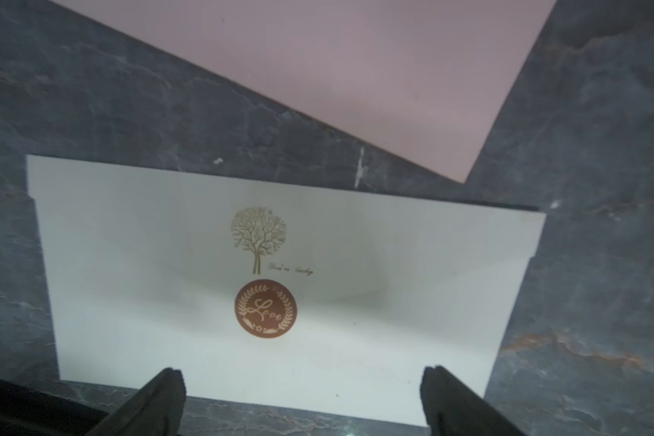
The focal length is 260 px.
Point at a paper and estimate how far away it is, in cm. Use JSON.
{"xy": [177, 254], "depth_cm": 12.3}
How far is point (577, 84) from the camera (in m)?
0.10
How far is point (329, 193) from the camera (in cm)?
11.1
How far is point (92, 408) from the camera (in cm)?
15.2
